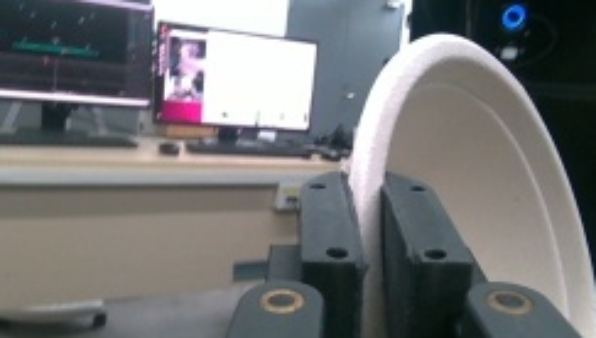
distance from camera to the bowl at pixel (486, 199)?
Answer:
Roughly 0.7 feet from the viewpoint.
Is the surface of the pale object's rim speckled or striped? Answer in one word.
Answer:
Speckled
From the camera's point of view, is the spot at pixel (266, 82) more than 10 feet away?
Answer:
No.
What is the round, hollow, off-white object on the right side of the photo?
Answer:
A white bowl
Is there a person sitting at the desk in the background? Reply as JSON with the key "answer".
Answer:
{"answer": "no"}
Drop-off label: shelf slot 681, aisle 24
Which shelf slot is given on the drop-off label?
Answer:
The label gives shelf slot 681.
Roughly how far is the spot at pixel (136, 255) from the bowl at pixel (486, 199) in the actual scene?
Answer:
approx 4.9 feet
